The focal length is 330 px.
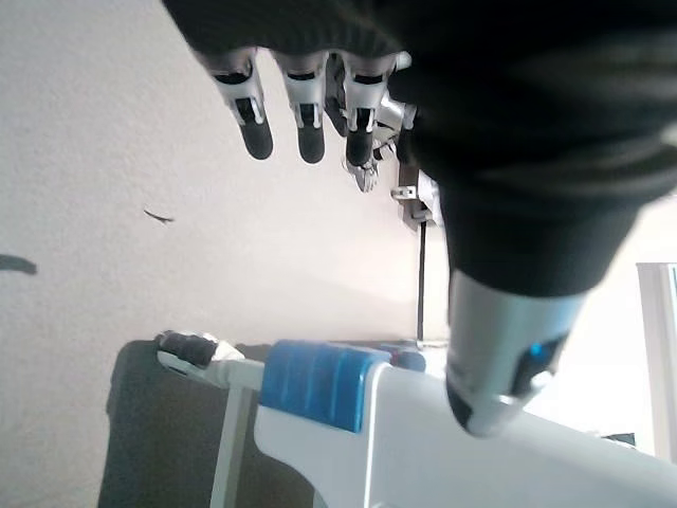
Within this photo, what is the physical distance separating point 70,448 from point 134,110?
552 millimetres

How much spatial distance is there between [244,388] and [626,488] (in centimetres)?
49.8

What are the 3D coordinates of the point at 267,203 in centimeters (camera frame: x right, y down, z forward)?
(-19.0, -17.0, 81.8)

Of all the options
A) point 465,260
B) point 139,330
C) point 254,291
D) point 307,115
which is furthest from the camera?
point 254,291

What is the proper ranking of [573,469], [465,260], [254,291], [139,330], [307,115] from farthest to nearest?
[254,291] → [139,330] → [573,469] → [307,115] → [465,260]

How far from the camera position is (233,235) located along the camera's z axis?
737mm

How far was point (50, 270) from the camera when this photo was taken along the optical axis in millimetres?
483

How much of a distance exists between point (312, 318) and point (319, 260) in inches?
6.73

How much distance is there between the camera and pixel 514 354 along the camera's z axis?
0.287ft

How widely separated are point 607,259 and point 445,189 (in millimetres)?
37

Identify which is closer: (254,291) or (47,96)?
(47,96)

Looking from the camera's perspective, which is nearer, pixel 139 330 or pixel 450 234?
pixel 450 234

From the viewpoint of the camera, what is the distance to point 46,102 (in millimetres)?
474

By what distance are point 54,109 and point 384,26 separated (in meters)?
0.630

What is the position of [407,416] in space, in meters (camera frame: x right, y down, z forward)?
(0.054, 0.122, 0.284)

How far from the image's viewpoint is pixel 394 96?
0.243 feet

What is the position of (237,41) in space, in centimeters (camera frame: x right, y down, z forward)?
(-2.6, -5.5, 8.0)

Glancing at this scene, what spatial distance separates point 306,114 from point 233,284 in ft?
2.040

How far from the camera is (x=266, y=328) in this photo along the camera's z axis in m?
0.823

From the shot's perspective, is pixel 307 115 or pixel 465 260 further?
pixel 307 115

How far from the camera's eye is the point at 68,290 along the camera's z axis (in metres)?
0.502

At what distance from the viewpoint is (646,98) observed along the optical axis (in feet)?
0.169

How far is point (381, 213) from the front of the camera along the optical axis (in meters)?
1.305
